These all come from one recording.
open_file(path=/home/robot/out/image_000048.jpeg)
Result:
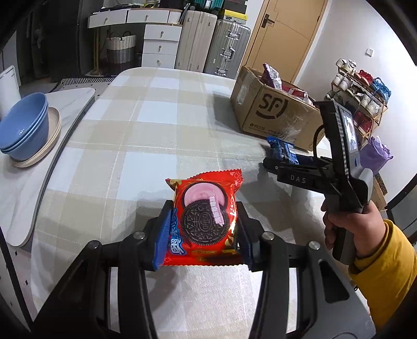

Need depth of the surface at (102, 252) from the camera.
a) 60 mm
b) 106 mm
a)

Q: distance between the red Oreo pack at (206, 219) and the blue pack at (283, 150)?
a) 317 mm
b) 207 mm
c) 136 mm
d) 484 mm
b)

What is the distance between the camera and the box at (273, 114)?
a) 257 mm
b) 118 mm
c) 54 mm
a)

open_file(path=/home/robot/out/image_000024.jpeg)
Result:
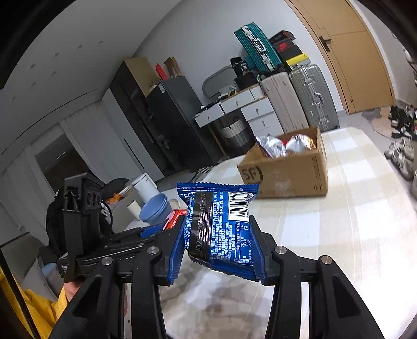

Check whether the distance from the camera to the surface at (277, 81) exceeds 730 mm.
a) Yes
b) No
a)

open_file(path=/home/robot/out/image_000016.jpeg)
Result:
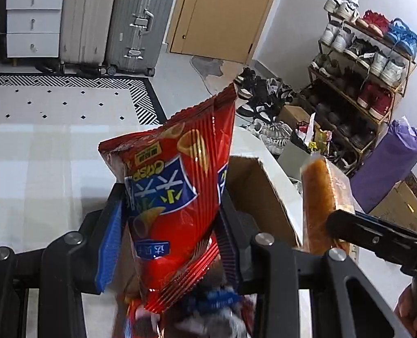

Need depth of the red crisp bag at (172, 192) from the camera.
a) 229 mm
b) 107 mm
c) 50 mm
b)

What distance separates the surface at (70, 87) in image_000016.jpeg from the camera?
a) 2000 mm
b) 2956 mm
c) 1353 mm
c)

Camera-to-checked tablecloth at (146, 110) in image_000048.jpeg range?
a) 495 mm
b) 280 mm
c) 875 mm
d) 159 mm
b)

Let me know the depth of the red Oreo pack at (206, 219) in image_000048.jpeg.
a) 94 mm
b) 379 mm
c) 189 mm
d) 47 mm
a)

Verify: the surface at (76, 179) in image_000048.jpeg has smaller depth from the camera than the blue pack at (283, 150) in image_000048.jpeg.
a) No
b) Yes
b)

